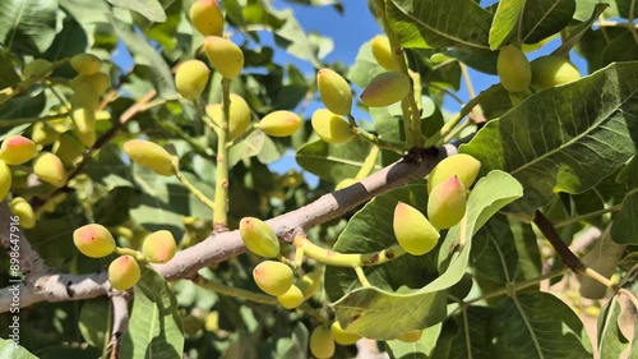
- Is the stem at (222, 164) nearer to the point the photo was taken from than the unripe pistachio at (454, 169)? Reply YES or NO.
- NO
- Please report the distance between the lens and the spot at pixel (633, 212).
- 18.3 inches
- What's the camera depth reading for the twig at (559, 244)?
- 18.8 inches
- Determine whether the spot at pixel (23, 188) is positioned at a distance of less than 40 inches from the camera. Reply YES or NO.
- YES
- How far apart are the stem at (222, 164) and the twig at (559, 244) in real space, point to point?
- 6.0 inches
- Determine whether the spot at pixel (19, 104) is positioned at a distance of less than 55 inches from the camera. Reply YES or NO.
- YES
- Determine whether the spot at pixel (73, 21) is positioned at a distance of less than 11 inches from the camera. Reply YES or NO.
- NO
